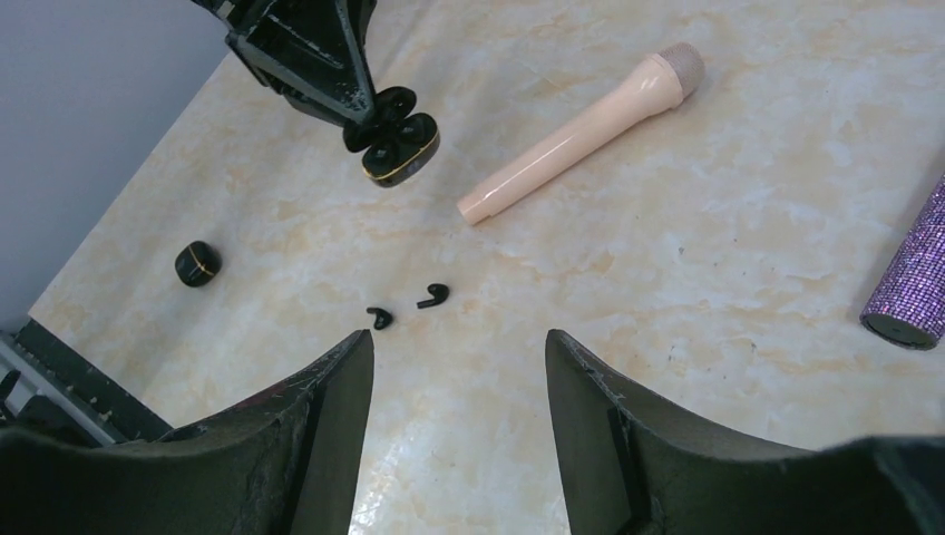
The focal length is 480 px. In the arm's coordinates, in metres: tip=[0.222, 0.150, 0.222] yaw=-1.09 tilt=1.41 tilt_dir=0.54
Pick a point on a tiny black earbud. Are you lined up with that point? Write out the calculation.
Tiny black earbud: pixel (438, 290)
Spot straight below the gripper: (571, 453)
Offset right in the image ~ -0.095 m
Offset up in the image ~ 0.132 m
Image right, in the arm's axes = (cos(yaw), sin(yaw)) = (cos(-1.09), sin(-1.09)) = (0.462, -0.887)
Image up, in the arm's axes = (-sin(yaw), cos(yaw)) = (0.887, 0.462)
Move = offset right * image right + offset up * image up = -0.095 * (0.462, -0.887) + 0.132 * (0.887, 0.462) = (0.073, 0.145) m
New position = tip + move = (0.222, 0.150) + (0.073, 0.145) = (0.295, 0.295) m
Length of the move = sqrt(0.073**2 + 0.145**2) = 0.162 m
Lined up (within 0.02 m)? 0.162 >= 0.02, so no
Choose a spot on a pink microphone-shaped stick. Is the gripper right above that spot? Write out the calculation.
Pink microphone-shaped stick: pixel (664, 78)
Spot straight below the gripper: (571, 453)
Offset right in the image ~ 0.112 m
Offset up in the image ~ 0.269 m
Image right, in the arm's axes = (cos(yaw), sin(yaw)) = (cos(-1.09), sin(-1.09)) = (0.462, -0.887)
Image up, in the arm's axes = (-sin(yaw), cos(yaw)) = (0.887, 0.462)
Move = offset right * image right + offset up * image up = 0.112 * (0.462, -0.887) + 0.269 * (0.887, 0.462) = (0.290, 0.025) m
New position = tip + move = (0.222, 0.150) + (0.290, 0.025) = (0.512, 0.175) m
Length of the move = sqrt(0.290**2 + 0.025**2) = 0.291 m
Lined up (within 0.02 m)? 0.291 >= 0.02, so no
